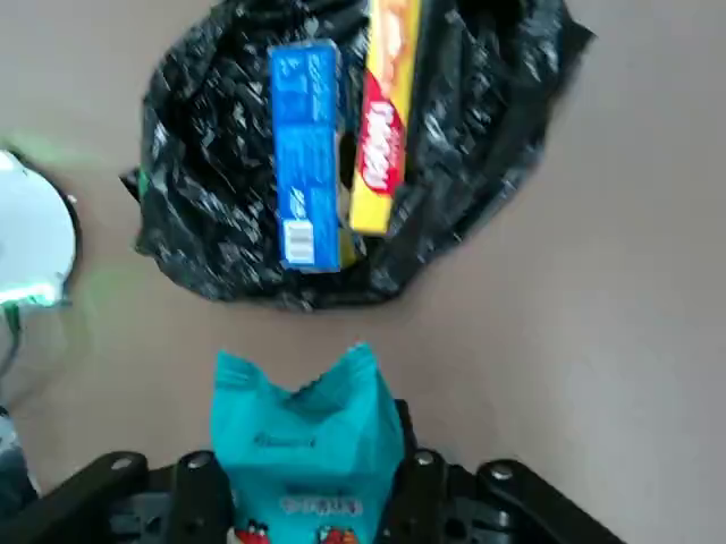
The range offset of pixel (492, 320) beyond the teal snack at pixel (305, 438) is 297 millimetres.
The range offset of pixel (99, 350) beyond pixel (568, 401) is 168 millimetres.
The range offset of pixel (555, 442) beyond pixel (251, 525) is 326 millimetres.
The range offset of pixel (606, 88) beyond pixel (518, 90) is 45 millimetres.
